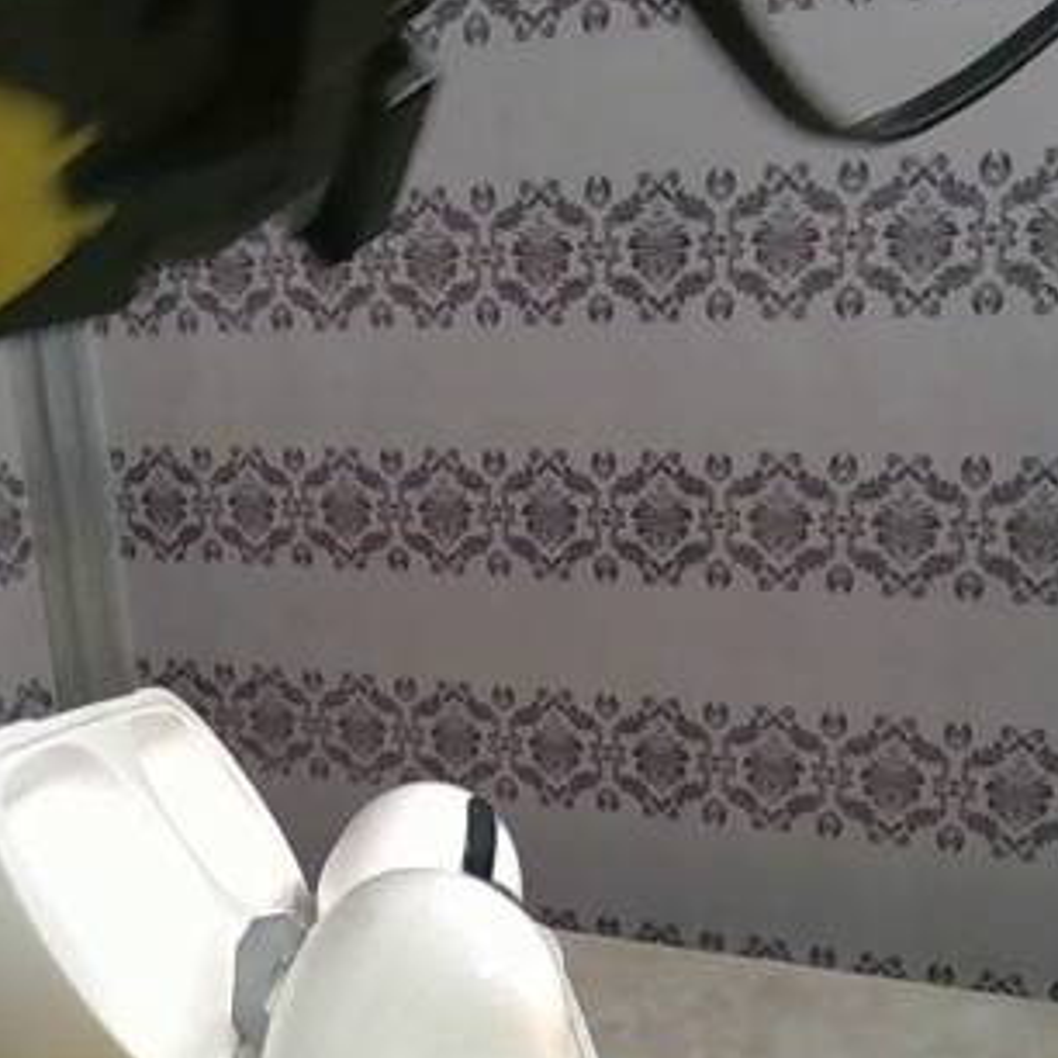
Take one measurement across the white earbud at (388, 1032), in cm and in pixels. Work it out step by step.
Real size ~ 1.5 cm
Opposite edges: (267, 1032), (568, 1032)
Apparent size = 568 - 267 = 301 px
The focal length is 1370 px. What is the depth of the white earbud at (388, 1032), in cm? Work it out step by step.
Distance = focal length * real size / apparent size = 1370 * 1.5 / 301 = 6.8 cm
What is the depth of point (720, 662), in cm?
70.4
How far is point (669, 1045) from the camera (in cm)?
60.4
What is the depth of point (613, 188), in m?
0.652
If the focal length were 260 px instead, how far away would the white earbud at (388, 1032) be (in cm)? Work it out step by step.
Distance = focal length * real size / apparent size = 260 * 1.5 / 301 = 1.3 cm
